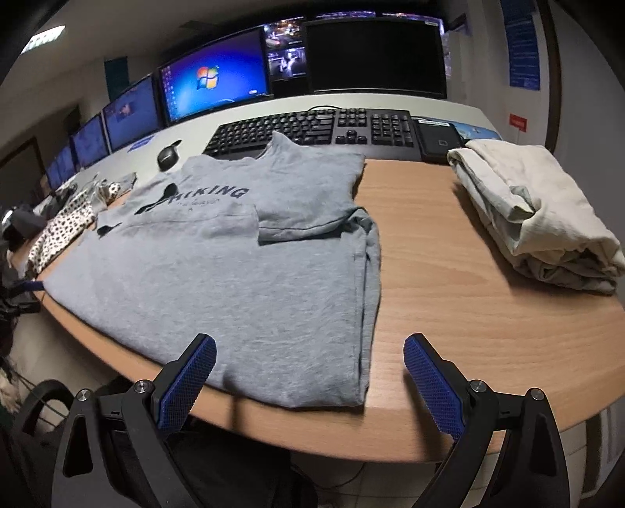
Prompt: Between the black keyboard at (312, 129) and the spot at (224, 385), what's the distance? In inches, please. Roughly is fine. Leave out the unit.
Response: 17

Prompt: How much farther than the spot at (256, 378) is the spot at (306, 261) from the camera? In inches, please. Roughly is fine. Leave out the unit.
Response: 2

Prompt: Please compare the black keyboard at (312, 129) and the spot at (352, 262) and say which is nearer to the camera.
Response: spot at (352, 262)

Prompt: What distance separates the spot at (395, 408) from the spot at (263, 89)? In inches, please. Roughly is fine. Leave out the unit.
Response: 35

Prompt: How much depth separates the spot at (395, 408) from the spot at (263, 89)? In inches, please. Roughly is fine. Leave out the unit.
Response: 22

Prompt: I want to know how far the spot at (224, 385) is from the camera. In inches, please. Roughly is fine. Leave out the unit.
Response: 5

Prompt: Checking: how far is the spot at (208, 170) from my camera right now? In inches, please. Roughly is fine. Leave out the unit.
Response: 15

